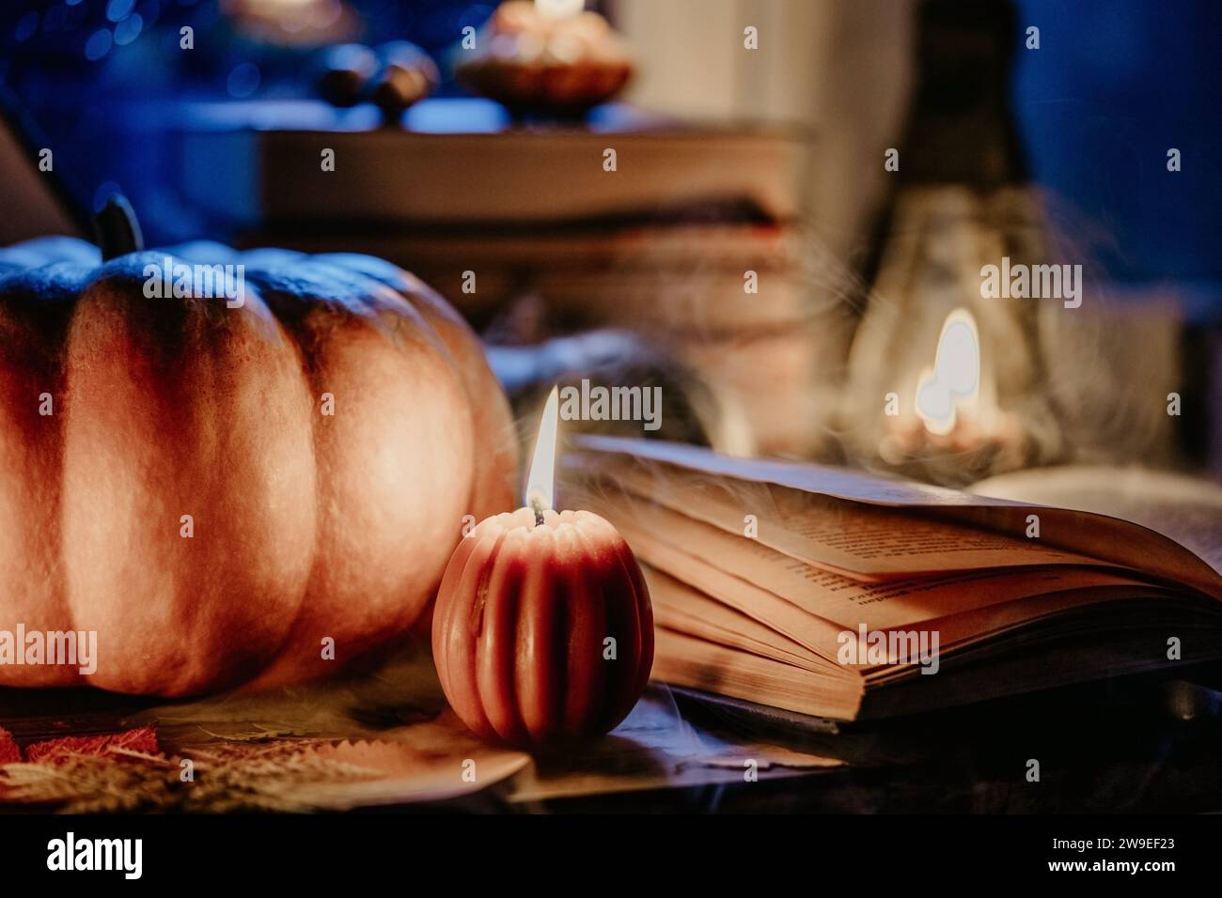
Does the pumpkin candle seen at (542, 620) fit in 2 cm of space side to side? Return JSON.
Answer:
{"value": false}
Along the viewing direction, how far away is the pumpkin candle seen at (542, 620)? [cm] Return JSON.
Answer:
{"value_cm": 37.6}
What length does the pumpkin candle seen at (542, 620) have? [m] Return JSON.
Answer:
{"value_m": 0.080}
